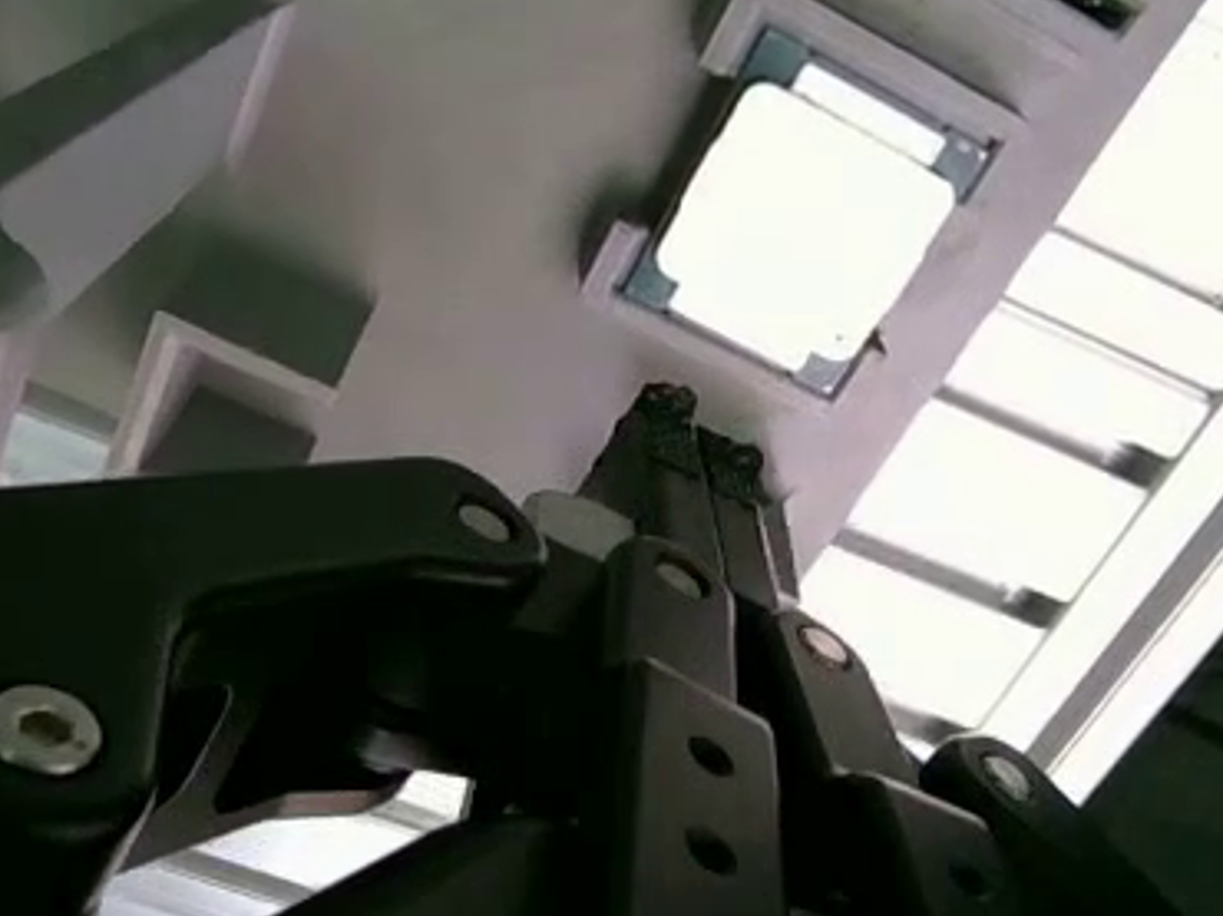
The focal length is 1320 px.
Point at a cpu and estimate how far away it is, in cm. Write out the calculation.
Position in the image: (804, 233)
Edges: (725, 343), (874, 97)
Size in pixels = √((874 - 725)² + (343 - 97)²) = 288 px
Physical size ≈ 5.0 cm
Distance from the camera = focal length · physical size / size in pixels = 1320 · 5.0 / 288 = 22.9 cm
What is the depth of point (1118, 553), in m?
0.291
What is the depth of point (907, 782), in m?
0.112
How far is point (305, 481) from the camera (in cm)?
10.7
